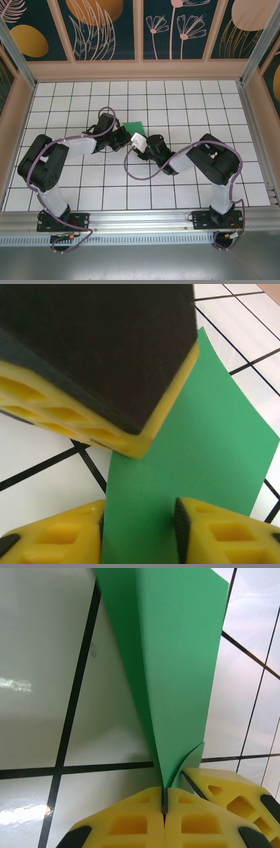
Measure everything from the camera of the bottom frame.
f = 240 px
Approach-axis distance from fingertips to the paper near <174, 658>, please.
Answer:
About 6.1 centimetres
